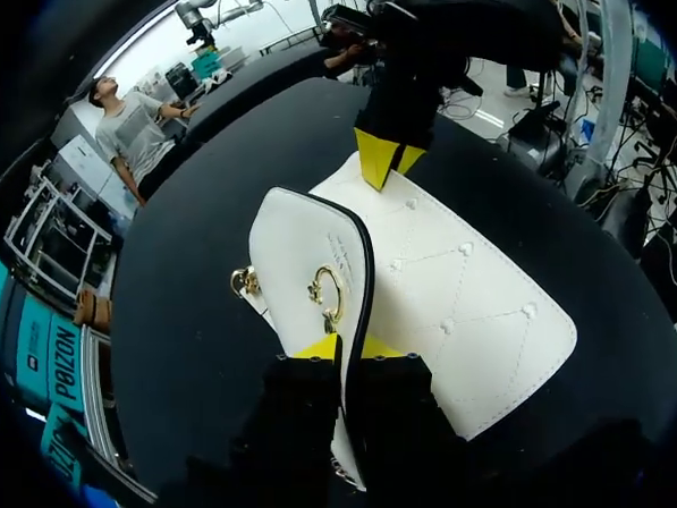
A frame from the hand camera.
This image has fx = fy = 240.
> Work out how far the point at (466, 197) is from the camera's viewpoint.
I'd say 194 millimetres.
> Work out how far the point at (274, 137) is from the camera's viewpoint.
I'd say 377 millimetres.
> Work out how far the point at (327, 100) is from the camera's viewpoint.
I'd say 395 millimetres.
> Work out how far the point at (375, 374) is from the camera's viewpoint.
I'd say 78 millimetres.
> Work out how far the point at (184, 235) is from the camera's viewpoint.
I'd say 331 millimetres.
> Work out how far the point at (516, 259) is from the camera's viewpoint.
I'd say 152 millimetres.
